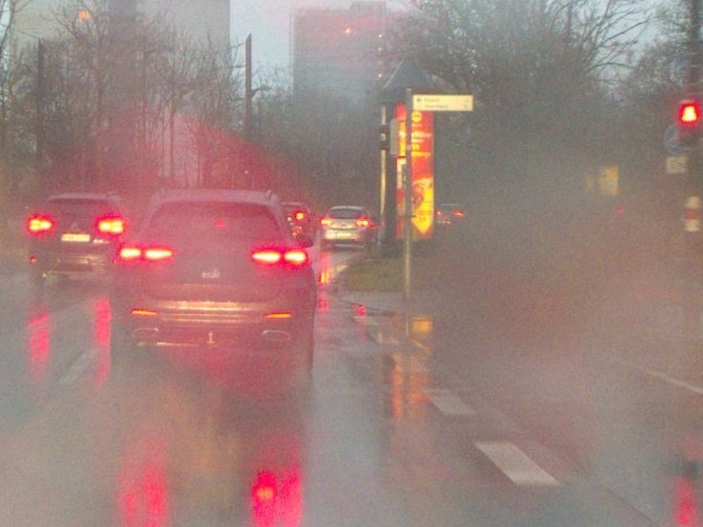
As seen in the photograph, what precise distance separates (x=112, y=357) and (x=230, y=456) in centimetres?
127

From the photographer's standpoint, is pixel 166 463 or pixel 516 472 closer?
pixel 516 472

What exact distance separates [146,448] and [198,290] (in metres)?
1.33

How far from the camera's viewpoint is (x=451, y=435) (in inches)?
1040

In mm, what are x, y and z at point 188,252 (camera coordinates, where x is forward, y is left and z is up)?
(12948, 1369, 83)

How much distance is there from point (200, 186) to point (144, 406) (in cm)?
183

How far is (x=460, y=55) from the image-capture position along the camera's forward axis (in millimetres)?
26124

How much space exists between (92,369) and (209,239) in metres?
1.43

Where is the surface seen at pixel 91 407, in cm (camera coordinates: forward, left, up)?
(1269, 215, -114)

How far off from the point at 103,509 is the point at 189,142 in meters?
2.98

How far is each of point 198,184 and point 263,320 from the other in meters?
1.22

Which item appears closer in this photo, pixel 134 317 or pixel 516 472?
pixel 516 472

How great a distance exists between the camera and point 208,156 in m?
12.9

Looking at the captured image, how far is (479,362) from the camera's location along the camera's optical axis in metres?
26.3

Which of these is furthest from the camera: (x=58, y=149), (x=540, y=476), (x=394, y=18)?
(x=394, y=18)

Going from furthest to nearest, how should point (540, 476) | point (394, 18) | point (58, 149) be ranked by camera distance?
point (394, 18)
point (58, 149)
point (540, 476)

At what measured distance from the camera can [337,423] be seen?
42.7 ft

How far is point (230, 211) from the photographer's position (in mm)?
13012

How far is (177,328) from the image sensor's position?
42.4ft

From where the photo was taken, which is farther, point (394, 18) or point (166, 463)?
point (394, 18)

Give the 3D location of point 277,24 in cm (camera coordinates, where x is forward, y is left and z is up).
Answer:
(2598, 125, 385)

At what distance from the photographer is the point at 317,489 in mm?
13040

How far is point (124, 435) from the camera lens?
12.8m
